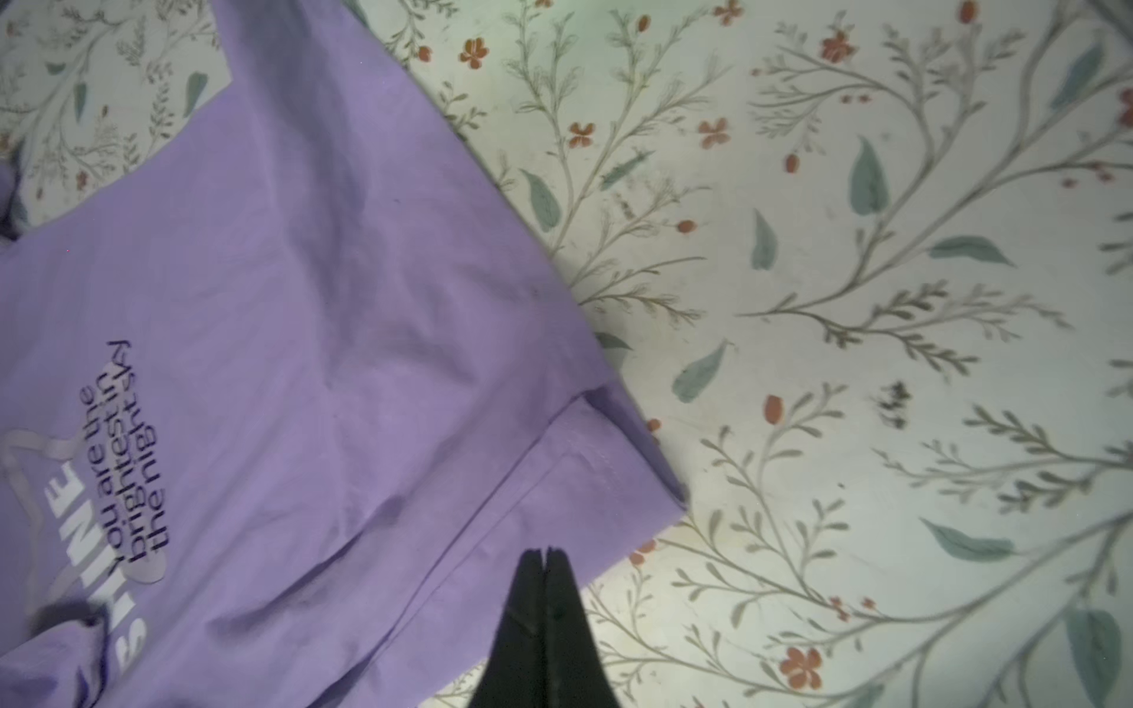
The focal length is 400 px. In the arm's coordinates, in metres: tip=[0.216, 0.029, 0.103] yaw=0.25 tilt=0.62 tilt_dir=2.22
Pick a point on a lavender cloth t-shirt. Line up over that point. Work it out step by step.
Lavender cloth t-shirt: pixel (316, 406)
Where the gripper would land: (597, 481)
Offset right in the image ≈ -0.158 m
Offset up in the image ≈ 0.030 m
Image right, in the arm's axes = (cos(yaw), sin(yaw)) = (cos(0.25), sin(0.25)) = (0.969, 0.247)
Image up, in the arm's axes = (-sin(yaw), cos(yaw)) = (-0.247, 0.969)
Move = offset right × image right + offset up × image up = -0.158 × (0.969, 0.247) + 0.030 × (-0.247, 0.969) = (-0.161, -0.010) m
Target = tip + move = (0.216, 0.029) + (-0.161, -0.010) = (0.055, 0.019) m
Length of the move = √((-0.161)² + (-0.010)²) = 0.161 m
Lined up before the move (within 0.02 m)? 0.161 ≥ 0.02, so no
